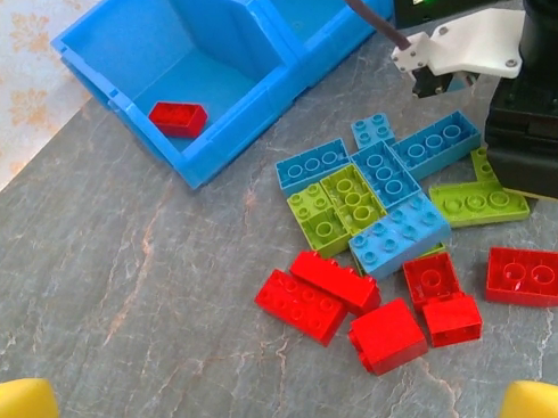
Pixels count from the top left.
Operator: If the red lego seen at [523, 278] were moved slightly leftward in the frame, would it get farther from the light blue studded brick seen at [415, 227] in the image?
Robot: no
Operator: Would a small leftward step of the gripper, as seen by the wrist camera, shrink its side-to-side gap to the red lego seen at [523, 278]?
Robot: no
